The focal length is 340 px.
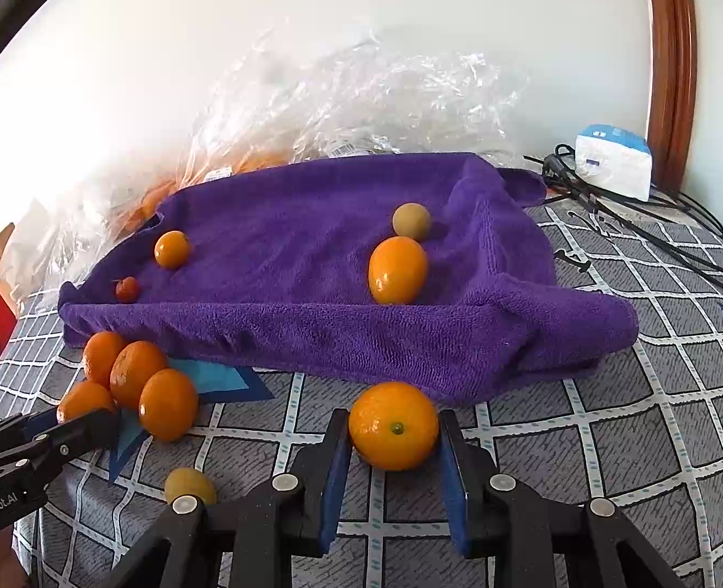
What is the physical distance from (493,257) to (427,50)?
1.175 ft

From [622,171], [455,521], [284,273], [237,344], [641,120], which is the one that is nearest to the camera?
[455,521]

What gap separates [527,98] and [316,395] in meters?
0.454

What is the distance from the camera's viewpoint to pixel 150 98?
1.327 feet

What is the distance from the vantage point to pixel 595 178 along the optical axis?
28.0 cm

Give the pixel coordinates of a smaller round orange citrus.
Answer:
[394, 426]

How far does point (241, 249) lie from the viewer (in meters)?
0.261

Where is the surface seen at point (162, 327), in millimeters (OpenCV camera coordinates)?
(-114, 15, 168)

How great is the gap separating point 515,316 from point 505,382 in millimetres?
31

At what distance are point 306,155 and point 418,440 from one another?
0.328 meters

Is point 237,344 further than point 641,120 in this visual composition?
No

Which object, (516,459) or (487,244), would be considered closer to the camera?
(516,459)

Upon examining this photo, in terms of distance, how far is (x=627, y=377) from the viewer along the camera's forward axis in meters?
0.115

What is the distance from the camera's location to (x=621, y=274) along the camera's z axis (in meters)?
0.171

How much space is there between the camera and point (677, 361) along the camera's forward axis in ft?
0.372

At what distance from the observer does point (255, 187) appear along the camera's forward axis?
0.324m

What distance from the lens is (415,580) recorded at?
80 mm

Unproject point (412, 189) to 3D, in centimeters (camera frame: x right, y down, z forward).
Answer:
(4.3, -9.3, 28.3)
